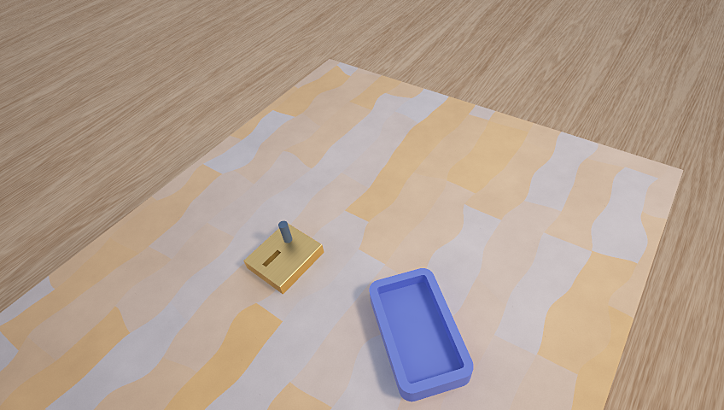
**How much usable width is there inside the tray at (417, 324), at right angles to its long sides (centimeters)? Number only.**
5.0

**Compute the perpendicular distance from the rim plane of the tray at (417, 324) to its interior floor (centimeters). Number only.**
1.3

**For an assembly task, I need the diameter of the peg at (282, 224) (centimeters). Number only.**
1.0

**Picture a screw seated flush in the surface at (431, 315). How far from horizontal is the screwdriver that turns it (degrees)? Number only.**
90

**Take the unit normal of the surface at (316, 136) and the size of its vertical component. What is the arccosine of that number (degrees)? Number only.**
0

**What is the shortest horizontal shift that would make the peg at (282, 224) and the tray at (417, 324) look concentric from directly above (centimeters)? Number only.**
17.1

